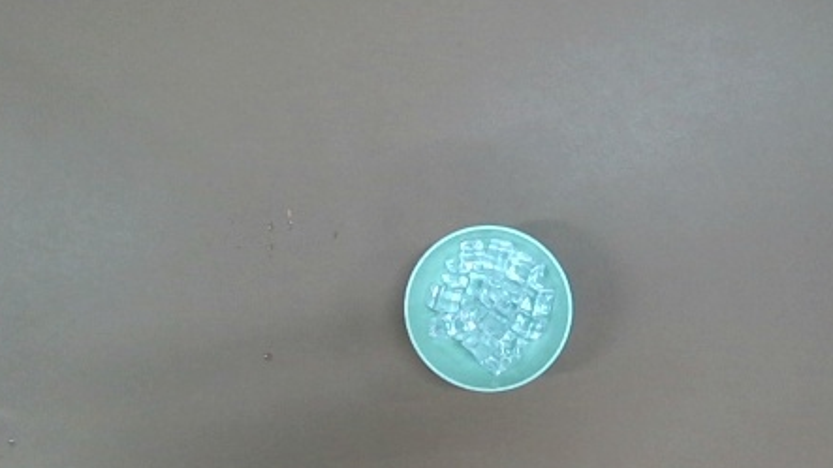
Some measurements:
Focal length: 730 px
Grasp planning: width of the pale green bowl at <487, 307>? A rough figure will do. About 14 cm, judging by the image.
